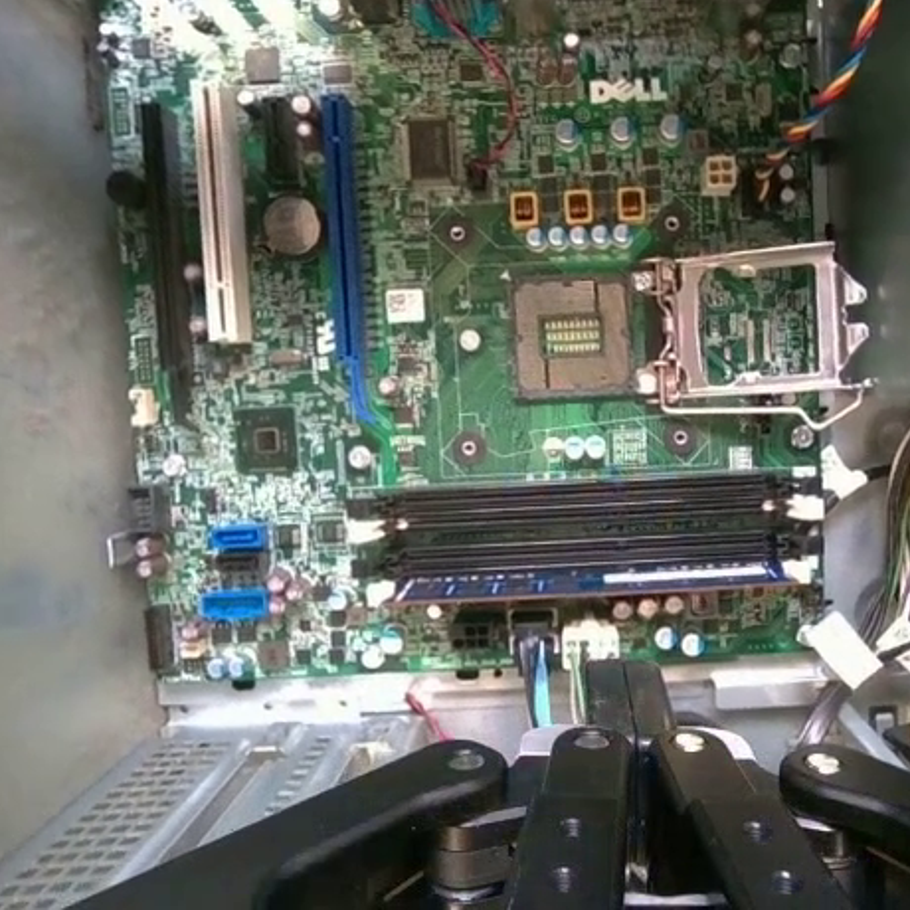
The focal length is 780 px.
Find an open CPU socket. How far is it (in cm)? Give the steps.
Location: (584, 335)
Opposite edges: (569, 275), (575, 398)
Span in pixels = sqrt((575 - 569)^2 + (398 - 275)^2) = 123 px
Real span: about 4.3 cm
Depth = focal length * real span / span in pixels = 780 * 4.3 / 123 = 27.3 cm
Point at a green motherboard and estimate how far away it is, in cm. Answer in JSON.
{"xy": [465, 238], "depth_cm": 27.4}
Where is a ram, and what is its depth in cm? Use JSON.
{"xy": [588, 582], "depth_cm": 26.4}
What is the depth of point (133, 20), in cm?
26.8
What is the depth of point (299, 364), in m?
0.277
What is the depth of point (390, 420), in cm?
27.8
